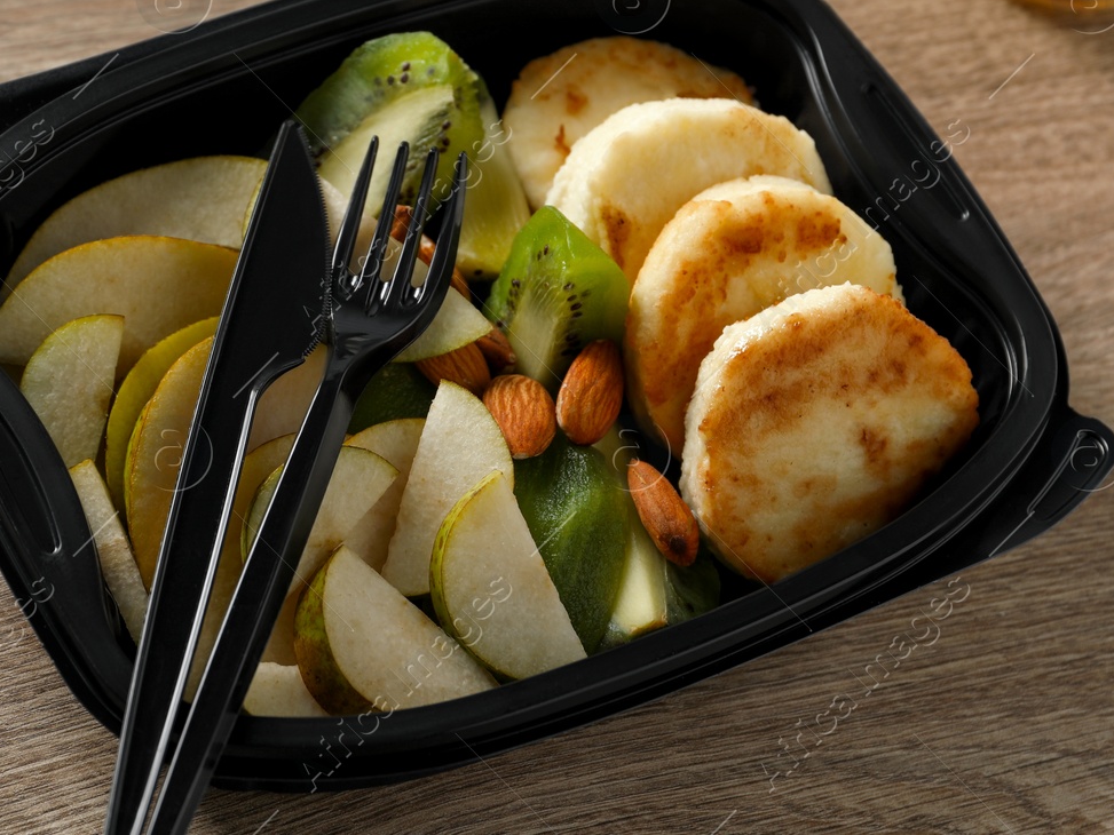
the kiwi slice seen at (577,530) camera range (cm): 36.0
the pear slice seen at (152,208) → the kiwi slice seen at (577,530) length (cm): 10.0
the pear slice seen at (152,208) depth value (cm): 38.3
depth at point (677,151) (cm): 38.4
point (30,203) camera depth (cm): 37.2
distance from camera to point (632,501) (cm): 36.9
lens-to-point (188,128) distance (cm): 38.7
